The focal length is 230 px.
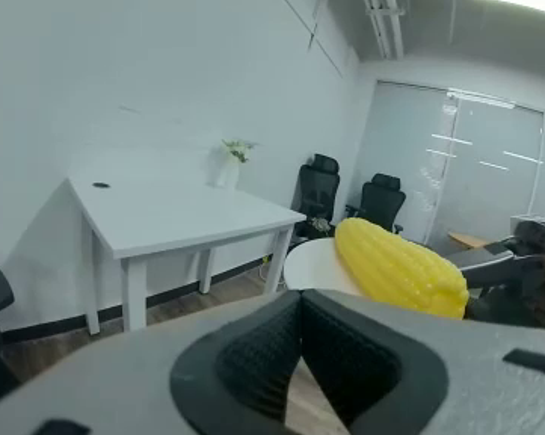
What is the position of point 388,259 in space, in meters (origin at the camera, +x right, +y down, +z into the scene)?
(0.085, 0.033, 0.157)

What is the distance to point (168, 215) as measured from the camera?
732 mm

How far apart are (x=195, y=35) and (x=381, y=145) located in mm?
2513

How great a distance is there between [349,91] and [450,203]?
1.923 m

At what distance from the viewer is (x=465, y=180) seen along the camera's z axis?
2.146 m

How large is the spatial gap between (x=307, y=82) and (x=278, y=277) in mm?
1645

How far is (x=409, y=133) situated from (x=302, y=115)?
5.057 feet

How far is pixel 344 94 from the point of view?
2495 mm

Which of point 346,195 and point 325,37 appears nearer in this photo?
point 325,37

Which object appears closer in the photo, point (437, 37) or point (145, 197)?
point (145, 197)

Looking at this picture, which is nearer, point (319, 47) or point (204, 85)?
point (204, 85)

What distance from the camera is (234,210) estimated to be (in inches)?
38.97

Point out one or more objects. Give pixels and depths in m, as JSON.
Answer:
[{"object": "table", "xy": [181, 215], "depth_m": 0.771}, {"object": "corn", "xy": [400, 266], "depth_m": 0.145}]

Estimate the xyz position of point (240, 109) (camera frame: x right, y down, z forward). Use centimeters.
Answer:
(-21.5, -68.7, 135.9)

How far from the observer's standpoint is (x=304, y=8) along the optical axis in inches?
54.15

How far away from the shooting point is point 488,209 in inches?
80.28

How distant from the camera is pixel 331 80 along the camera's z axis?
2131mm

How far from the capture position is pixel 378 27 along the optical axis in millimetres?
1821
